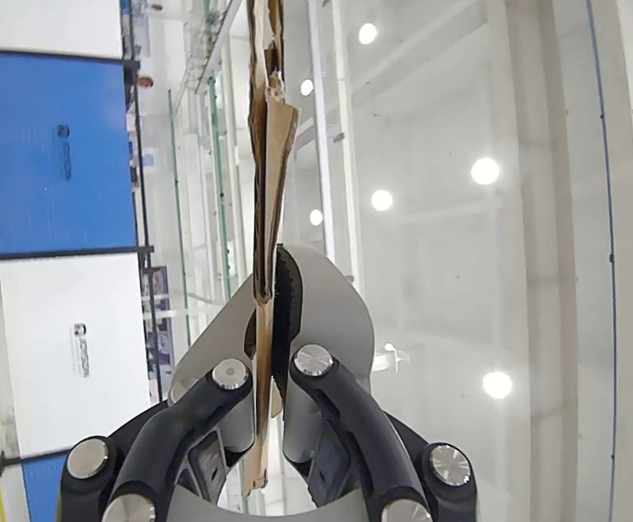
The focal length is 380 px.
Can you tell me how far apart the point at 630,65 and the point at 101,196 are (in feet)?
12.566

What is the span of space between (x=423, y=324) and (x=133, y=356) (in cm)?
295.8

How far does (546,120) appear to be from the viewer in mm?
3379

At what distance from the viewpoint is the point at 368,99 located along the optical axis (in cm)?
485.2

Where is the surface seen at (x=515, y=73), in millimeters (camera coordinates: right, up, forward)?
(1617, 1549, 3224)

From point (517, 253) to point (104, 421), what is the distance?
3536 millimetres

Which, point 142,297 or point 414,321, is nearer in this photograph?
point 142,297

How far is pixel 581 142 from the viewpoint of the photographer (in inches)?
123.98

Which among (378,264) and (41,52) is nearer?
(41,52)

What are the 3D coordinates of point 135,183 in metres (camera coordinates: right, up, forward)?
(-1.548, 0.632, 3.032)

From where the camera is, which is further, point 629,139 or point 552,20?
point 552,20

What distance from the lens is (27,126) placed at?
94.41 inches

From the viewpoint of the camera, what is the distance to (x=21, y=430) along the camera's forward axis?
2.378 m

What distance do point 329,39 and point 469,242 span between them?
312.2cm

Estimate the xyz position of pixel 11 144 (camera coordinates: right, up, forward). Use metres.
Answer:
(-2.080, 0.784, 2.355)

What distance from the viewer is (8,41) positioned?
7.607 feet

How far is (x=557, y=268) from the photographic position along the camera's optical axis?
337.8 cm

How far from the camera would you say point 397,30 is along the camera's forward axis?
4.462 m

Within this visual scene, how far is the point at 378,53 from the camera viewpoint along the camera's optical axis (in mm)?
4659

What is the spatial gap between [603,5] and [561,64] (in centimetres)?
61.2

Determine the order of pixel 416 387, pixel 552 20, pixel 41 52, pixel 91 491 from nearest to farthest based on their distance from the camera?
pixel 91 491 → pixel 41 52 → pixel 552 20 → pixel 416 387

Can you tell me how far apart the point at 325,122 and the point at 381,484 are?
16.625 ft

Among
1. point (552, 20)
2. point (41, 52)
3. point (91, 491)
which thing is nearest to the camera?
point (91, 491)
